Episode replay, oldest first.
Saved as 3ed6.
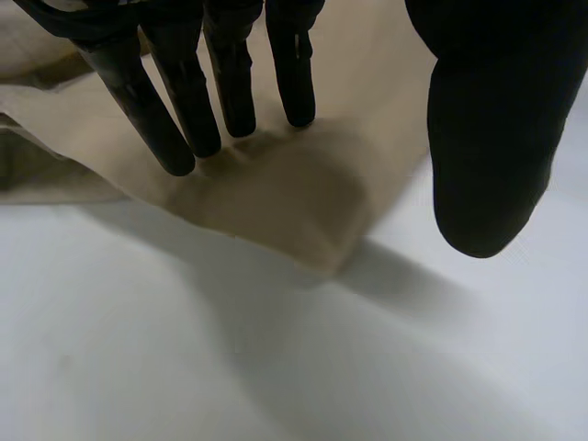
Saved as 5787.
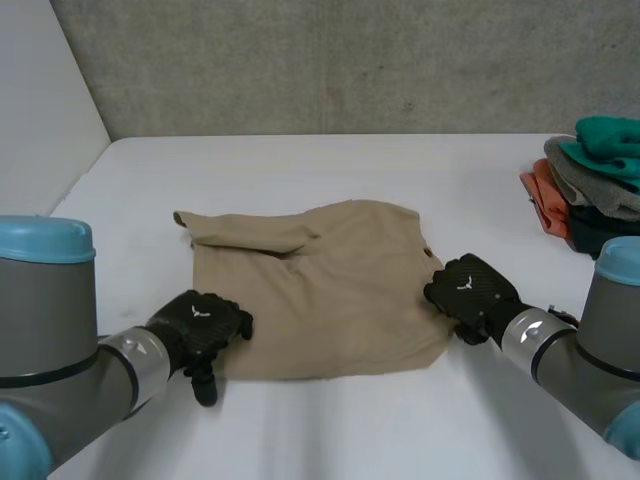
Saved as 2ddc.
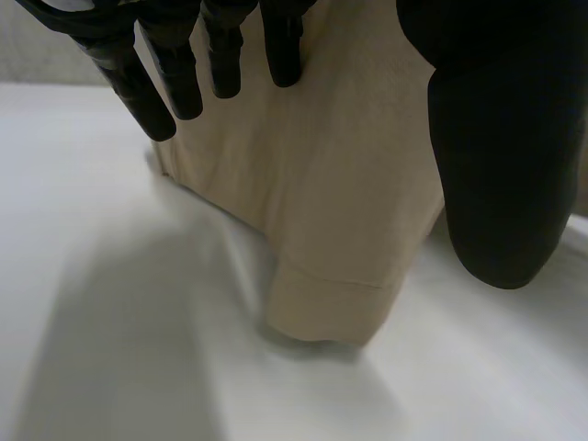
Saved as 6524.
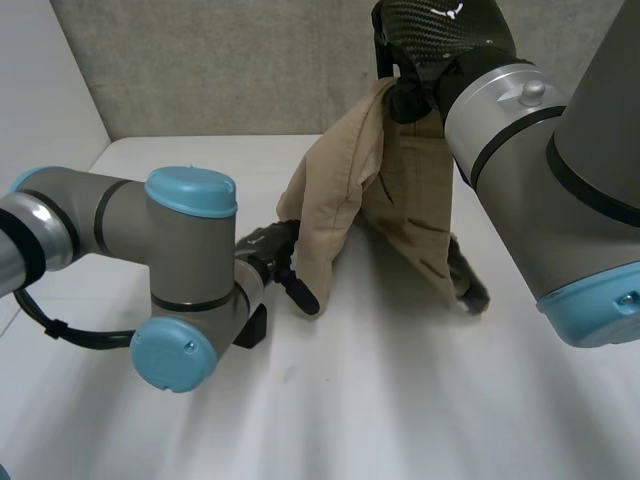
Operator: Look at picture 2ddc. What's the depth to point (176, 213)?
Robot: ~311 millimeters
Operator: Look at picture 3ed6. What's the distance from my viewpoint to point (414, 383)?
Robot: ~152 millimeters
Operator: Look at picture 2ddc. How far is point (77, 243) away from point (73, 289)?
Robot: ~47 millimeters
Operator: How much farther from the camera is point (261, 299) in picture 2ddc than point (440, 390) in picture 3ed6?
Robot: 97 millimeters
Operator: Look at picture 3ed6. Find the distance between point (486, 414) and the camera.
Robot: ~144 millimeters
